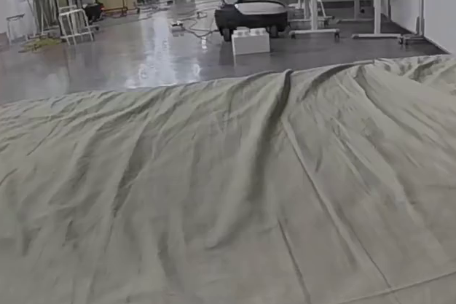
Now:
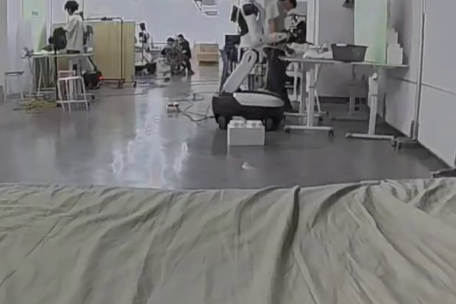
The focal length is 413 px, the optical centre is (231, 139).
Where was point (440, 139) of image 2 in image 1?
[445, 32]
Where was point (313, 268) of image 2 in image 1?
[300, 133]
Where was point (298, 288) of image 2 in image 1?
[284, 150]
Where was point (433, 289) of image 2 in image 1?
[420, 145]
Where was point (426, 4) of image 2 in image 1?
out of view
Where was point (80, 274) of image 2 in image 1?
[76, 161]
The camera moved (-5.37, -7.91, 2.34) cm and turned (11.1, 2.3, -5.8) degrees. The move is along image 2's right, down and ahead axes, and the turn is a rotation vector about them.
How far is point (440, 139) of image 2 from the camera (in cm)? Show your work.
In image 1: (445, 32)
Lens distortion: too large to triangulate
Estimated depth ~ 289.3 cm
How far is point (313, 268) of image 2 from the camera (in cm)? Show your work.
In image 1: (300, 133)
Lens distortion: too large to triangulate
Estimated depth ~ 64.0 cm
